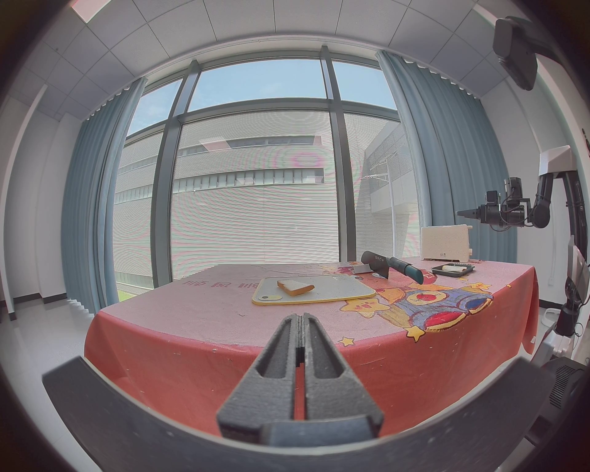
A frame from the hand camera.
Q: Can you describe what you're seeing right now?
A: I see a table with a red and pink patterned cloth in front of a large window with blue curtains, with a board and a few other items on it and a robot arm to the right.
Q: What is the distance between point <179, 273> and the grey cutting board near <332, 288>, measured point to point? Report lengths in meters. Digits only.
A: 1.333
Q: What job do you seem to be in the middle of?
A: Possibly a tabletop food-handling task
Q: Which is the far one, point <194, 281> or point <169, 171>?
A: point <169, 171>
Q: Guess how far the grey cutting board near <332, 288> is from the lens. Report lengths in meters. Digits only.
A: 0.356
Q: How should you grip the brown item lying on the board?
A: Gently, without squeezing hard
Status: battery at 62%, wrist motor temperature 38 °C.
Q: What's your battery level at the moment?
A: My battery is at 62%.
